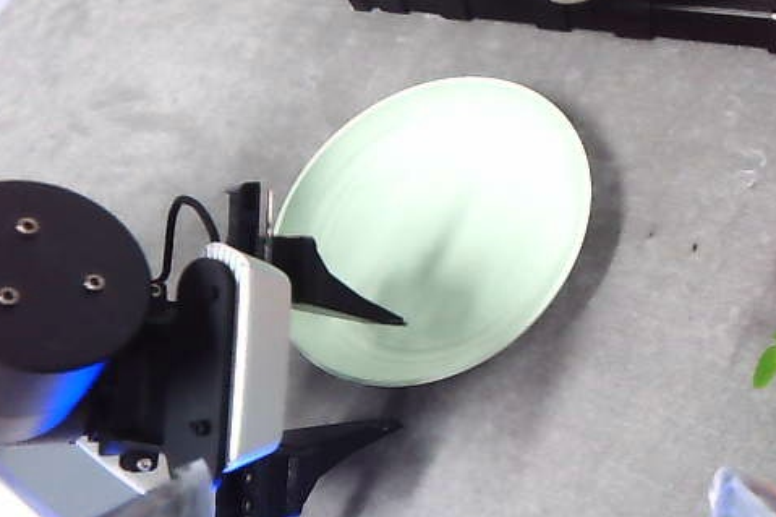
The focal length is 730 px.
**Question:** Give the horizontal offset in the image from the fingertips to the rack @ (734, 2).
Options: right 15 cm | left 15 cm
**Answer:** right 15 cm

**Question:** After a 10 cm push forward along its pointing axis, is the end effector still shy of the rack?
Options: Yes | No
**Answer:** Yes

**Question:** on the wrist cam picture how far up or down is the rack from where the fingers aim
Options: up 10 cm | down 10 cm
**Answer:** up 10 cm

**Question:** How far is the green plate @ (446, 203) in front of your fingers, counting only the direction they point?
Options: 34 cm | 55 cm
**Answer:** 34 cm

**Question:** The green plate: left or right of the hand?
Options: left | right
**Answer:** left

